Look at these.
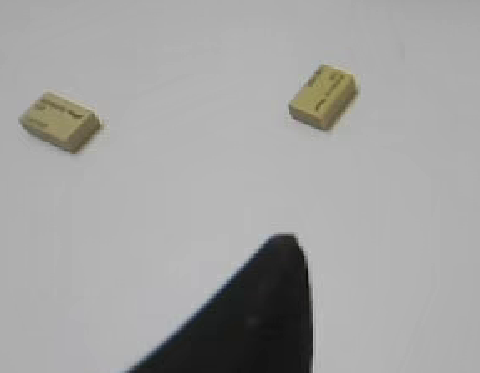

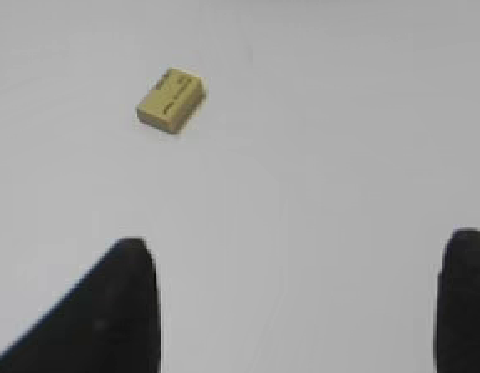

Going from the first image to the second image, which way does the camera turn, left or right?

right

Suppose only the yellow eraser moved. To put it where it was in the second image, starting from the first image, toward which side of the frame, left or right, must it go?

left

